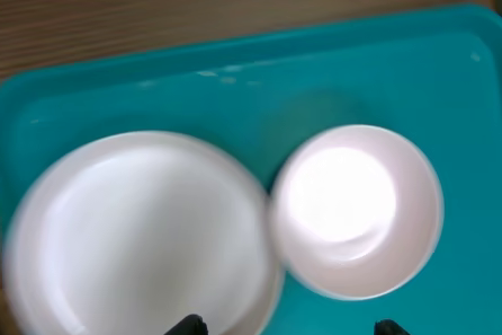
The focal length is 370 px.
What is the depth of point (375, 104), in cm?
29.4
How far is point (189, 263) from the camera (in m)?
0.281
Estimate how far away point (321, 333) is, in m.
0.304
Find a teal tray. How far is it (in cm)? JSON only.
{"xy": [471, 135], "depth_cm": 30.8}
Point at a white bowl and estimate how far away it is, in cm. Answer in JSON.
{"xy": [357, 211], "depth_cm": 29.2}
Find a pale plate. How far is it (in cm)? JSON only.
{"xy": [145, 248], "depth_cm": 27.5}
